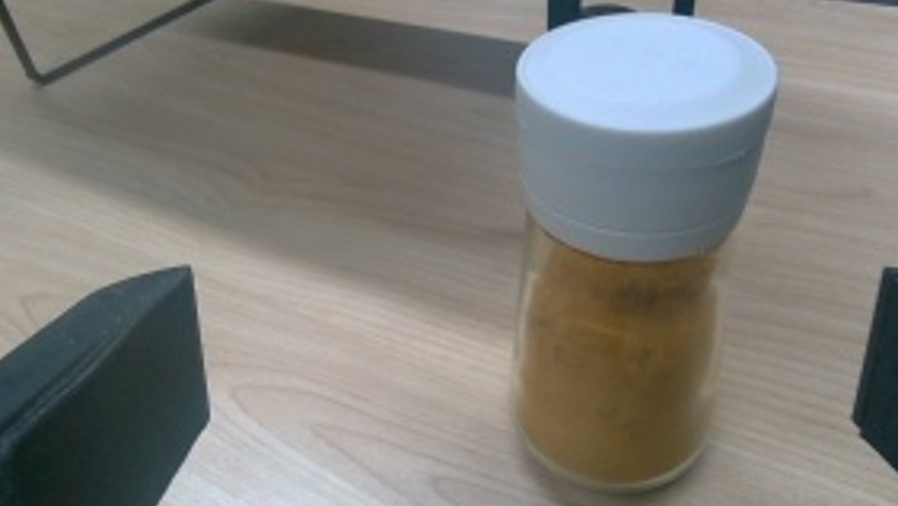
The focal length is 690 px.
Tell me the width of the white cap in the real world.
(A) 0.09 meters
(B) 0.06 meters
=> B
What is the depth value of the white cap?
(A) 0.12 meters
(B) 0.17 meters
(C) 0.08 meters
(D) 0.05 meters
=> B
